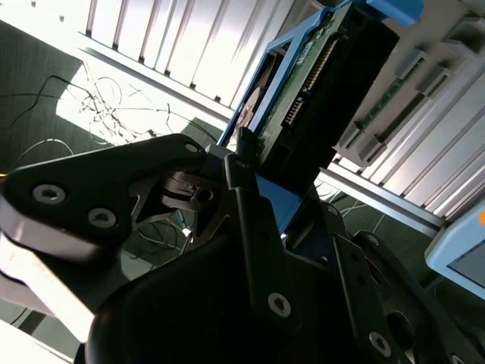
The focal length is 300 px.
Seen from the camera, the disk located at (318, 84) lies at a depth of 12.0 centimeters.
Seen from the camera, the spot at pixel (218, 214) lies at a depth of 10.3 centimeters.
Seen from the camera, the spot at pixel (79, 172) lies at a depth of 7.8 centimeters.
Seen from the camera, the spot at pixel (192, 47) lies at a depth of 40.3 centimeters.
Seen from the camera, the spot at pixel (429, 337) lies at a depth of 9.1 centimeters.
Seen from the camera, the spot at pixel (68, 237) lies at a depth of 6.4 centimeters.
